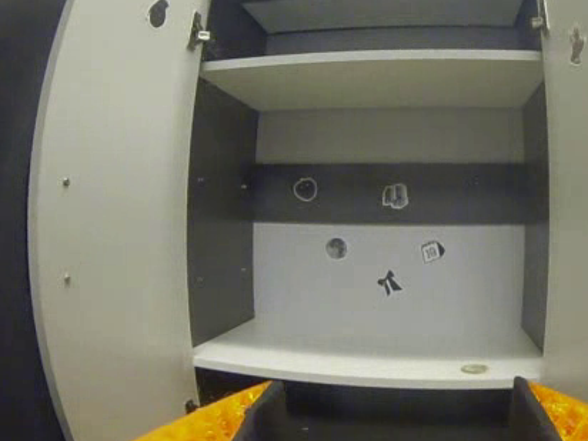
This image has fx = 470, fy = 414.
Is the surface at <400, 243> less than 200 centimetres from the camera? Yes.
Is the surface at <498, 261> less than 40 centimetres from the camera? No.
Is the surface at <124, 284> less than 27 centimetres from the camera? No.
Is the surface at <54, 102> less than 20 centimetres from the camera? No.
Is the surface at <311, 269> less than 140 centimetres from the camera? Yes.
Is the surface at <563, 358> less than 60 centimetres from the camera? Yes.
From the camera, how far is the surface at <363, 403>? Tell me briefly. Its depth is about 67 centimetres.
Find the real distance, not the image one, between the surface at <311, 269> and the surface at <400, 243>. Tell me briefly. Roughly 17 centimetres.
